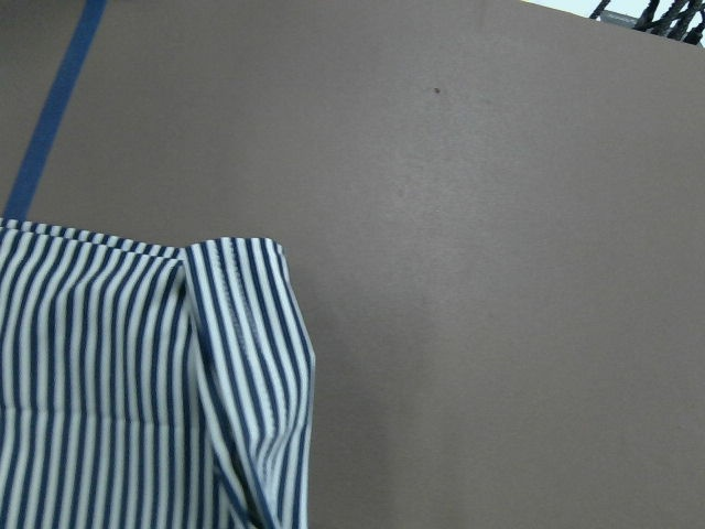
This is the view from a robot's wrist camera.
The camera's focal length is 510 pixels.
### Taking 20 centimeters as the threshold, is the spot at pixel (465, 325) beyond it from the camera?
Yes

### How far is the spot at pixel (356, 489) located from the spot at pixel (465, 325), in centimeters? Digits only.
9.0

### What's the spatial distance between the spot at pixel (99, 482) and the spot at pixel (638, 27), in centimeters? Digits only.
47.1

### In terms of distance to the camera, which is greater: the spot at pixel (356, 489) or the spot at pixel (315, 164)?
spot at pixel (315, 164)

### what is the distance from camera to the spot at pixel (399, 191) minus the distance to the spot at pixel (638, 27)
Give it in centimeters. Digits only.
-14.0

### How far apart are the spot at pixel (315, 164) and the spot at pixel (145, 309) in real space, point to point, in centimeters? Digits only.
10.8

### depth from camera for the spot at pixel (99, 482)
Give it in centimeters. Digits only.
19.5

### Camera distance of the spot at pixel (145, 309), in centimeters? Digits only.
20.8

